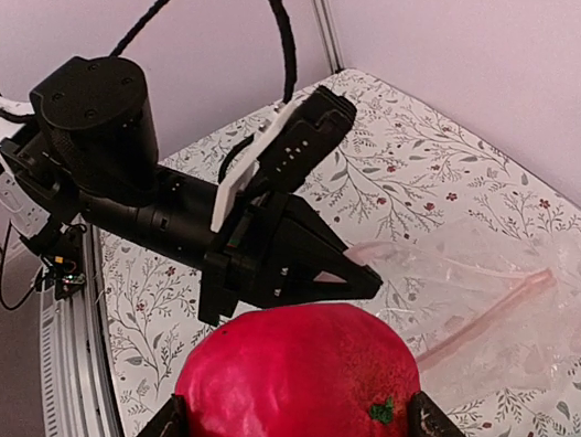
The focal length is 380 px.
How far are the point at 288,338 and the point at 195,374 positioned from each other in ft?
0.085

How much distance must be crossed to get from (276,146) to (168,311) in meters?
0.433

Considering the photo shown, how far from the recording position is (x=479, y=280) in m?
0.424

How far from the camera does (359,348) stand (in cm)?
8.7

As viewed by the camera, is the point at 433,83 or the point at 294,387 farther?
the point at 433,83

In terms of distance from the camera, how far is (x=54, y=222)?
58.6 cm

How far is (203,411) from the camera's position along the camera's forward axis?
8.0cm

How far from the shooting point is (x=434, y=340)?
0.393 meters

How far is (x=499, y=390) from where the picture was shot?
12.91 inches

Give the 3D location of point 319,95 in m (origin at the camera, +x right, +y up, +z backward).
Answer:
(0.013, 0.056, -0.165)

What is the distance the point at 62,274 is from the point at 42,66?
0.432 metres

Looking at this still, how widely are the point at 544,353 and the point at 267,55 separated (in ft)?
2.718

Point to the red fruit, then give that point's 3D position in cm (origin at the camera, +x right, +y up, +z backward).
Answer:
(298, 394), at (0.2, -3.7, -7.3)

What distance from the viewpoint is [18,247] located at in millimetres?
780

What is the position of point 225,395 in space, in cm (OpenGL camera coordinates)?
(-1.5, -4.0, -7.8)

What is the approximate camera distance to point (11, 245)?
2.606 ft

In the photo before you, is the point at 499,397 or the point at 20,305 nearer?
the point at 499,397

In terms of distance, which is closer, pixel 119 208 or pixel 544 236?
pixel 119 208
